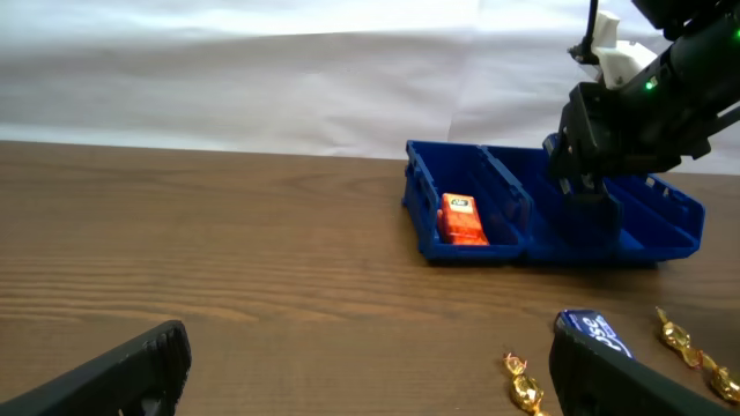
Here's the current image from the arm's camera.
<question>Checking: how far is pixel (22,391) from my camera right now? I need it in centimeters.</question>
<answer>Close to 24.7 centimeters.</answer>
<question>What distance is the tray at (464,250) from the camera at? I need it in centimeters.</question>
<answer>The camera is 37.7 centimeters from the tray at (464,250).</answer>
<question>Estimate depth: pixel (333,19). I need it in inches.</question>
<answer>Somewhere near 20.2 inches.</answer>
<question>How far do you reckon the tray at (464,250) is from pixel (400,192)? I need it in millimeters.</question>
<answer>Roughly 181 millimeters.</answer>
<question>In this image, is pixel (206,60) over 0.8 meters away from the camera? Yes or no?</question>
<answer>No.</answer>
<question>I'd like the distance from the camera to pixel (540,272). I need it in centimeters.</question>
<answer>Close to 40.4 centimeters.</answer>
